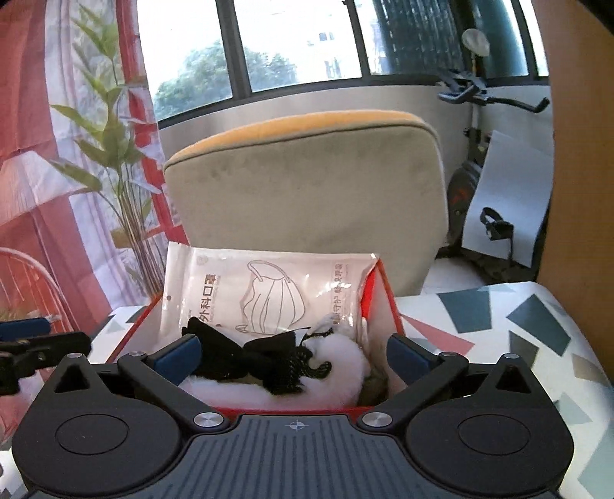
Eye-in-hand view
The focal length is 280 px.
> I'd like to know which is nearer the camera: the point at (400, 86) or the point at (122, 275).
The point at (122, 275) is in front.
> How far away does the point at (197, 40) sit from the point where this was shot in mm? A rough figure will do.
Its depth is about 1391 millimeters.
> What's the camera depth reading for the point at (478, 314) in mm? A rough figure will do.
Maybe 417 millimeters.
